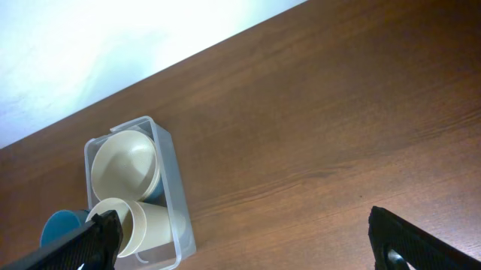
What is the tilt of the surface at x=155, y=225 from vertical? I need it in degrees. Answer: 8 deg
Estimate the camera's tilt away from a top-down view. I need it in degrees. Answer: 22 deg
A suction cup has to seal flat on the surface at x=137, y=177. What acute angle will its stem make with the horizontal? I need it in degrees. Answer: 86 deg
